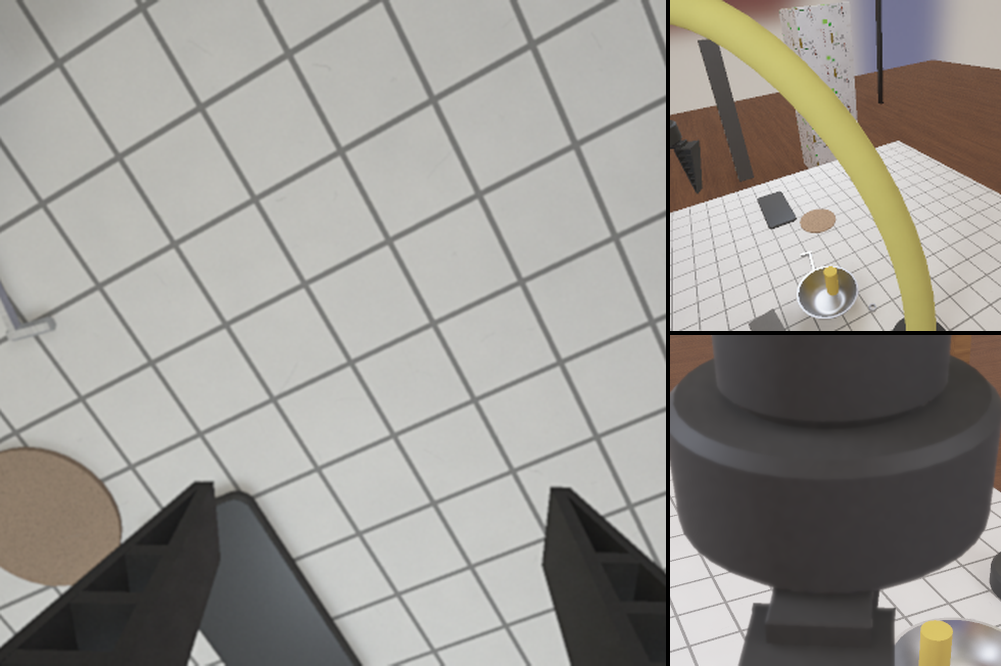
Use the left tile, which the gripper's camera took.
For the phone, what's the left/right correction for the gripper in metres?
left by 0.066
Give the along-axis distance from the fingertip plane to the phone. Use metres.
0.207
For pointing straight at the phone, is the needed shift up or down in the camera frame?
down
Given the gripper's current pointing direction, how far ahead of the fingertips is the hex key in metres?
0.215
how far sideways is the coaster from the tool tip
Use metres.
left by 0.193
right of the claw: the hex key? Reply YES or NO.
NO.
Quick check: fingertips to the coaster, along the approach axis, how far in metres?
0.218
